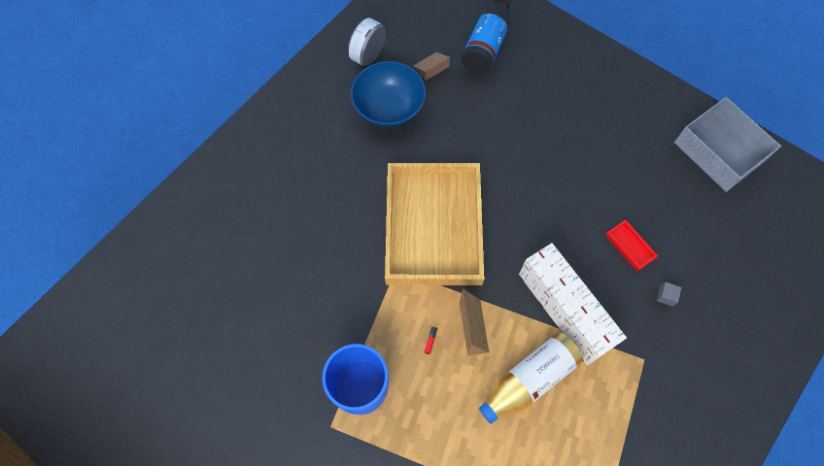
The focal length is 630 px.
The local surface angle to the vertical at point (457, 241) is 90 deg.
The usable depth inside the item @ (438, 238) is 28 mm.
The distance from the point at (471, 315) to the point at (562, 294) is 143 mm.
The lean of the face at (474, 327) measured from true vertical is 24 deg.
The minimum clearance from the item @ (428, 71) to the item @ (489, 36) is 21 mm.
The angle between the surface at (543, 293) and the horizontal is 90 deg.
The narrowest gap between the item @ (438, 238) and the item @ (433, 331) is 73 mm.
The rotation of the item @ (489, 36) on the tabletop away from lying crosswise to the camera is 68 deg.
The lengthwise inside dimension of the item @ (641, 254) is 74 mm.
